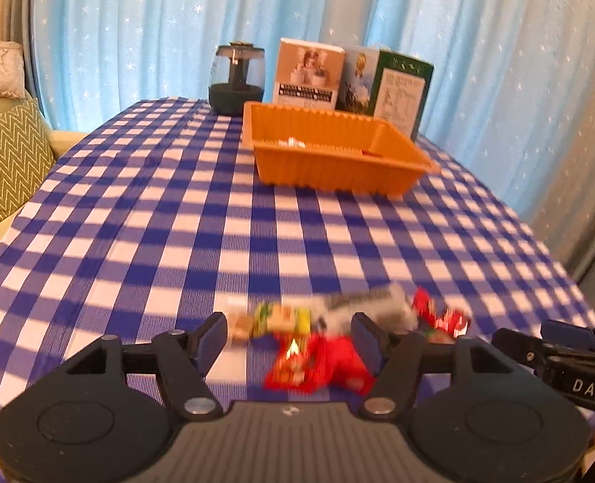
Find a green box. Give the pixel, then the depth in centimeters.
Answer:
[401,93], 52.1 centimeters

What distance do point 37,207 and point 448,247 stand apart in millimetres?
535

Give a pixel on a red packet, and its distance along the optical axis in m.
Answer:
[319,362], 0.199 m

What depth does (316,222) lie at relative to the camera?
355mm

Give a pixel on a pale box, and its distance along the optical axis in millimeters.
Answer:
(309, 78), 566 millimeters

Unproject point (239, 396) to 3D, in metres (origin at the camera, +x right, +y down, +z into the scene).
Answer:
(-0.038, 0.104, 0.184)

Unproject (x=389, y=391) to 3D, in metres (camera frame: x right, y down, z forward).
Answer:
(0.022, 0.036, 0.065)

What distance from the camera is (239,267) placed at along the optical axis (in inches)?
11.06

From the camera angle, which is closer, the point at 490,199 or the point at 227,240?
the point at 227,240

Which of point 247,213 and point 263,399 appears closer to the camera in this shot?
point 263,399

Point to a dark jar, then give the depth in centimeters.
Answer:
[237,80], 61.3 centimeters

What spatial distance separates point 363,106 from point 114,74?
3.080 ft

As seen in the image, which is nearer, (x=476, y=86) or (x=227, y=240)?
(x=227, y=240)

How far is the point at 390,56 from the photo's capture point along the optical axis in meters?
0.472

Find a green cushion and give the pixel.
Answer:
(2, 156)

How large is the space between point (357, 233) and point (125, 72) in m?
1.029

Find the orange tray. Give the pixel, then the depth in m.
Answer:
[331, 169], 0.386 m

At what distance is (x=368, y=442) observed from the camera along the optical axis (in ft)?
0.159

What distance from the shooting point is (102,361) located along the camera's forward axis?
7.5cm

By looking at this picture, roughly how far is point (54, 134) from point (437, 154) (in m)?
1.370

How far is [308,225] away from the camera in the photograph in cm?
34.9

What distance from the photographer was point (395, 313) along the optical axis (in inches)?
9.41

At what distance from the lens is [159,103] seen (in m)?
0.678
